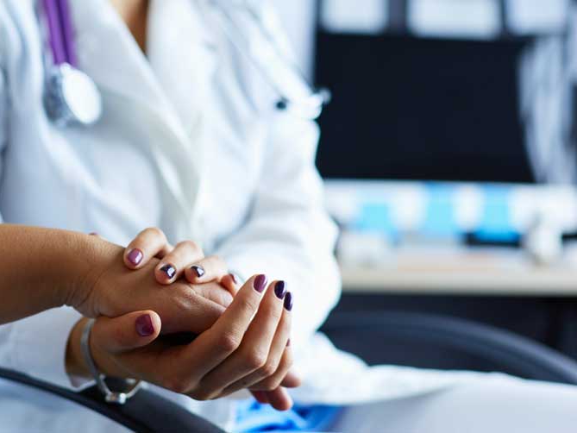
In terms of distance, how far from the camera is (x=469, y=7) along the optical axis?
2.34m

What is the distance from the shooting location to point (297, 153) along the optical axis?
111 centimetres

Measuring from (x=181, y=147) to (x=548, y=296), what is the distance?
167cm

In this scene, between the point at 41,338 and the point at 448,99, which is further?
the point at 448,99

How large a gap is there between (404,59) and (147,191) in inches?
49.7

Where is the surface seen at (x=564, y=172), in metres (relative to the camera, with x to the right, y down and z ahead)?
(0.77, -0.12, 2.35)

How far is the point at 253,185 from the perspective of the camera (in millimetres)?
1068

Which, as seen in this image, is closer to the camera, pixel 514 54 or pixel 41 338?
pixel 41 338

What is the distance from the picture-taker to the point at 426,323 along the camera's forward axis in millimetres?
1177

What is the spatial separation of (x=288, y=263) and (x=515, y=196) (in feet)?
4.30

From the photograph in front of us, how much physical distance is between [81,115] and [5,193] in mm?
133

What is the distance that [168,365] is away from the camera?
0.67 metres

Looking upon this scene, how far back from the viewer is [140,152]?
95 cm

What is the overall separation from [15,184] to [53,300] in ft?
0.95

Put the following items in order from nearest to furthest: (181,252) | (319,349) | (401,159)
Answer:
(181,252)
(319,349)
(401,159)

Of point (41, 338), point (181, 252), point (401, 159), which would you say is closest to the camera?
point (181, 252)

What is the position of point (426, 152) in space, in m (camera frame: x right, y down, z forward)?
(0.34, -0.16, 2.07)

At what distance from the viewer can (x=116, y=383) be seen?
75cm

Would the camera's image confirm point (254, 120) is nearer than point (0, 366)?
No

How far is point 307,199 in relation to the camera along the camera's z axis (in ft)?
3.51

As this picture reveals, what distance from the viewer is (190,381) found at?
67cm

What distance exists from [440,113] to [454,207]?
0.24m

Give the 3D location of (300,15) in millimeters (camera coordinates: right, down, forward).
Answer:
(32, -539, 2215)
